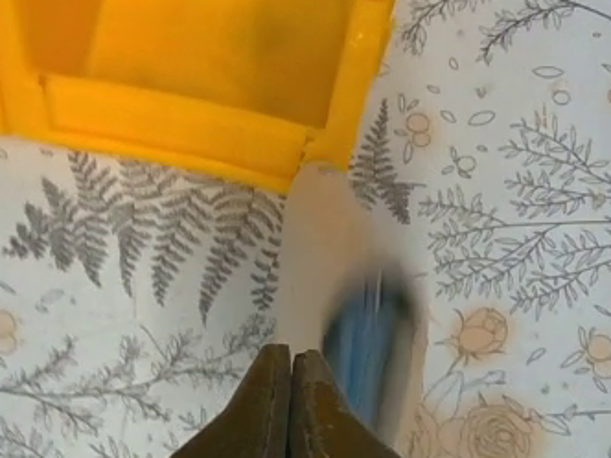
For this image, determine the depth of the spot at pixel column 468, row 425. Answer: 29.3 centimetres
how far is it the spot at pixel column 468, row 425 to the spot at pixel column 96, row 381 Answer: 14.0 centimetres
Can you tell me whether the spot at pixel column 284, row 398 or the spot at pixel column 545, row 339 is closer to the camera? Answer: the spot at pixel column 284, row 398
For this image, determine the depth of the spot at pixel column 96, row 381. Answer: 29.8 centimetres
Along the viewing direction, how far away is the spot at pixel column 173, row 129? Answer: 26.9 centimetres
